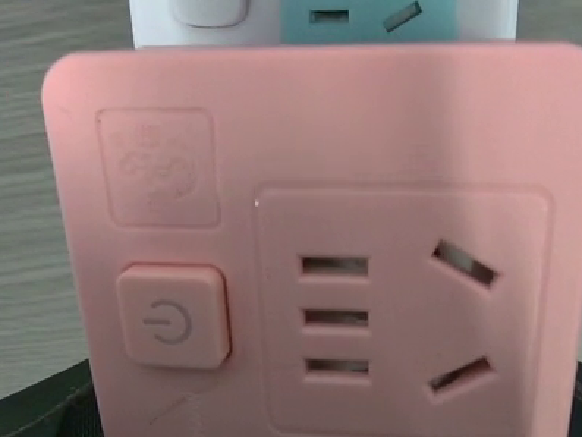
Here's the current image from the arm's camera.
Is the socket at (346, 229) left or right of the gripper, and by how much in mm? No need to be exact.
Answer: Right by 3 millimetres
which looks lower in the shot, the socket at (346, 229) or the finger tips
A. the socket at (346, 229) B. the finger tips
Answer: B
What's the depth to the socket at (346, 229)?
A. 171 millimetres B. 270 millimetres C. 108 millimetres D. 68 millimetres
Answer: D
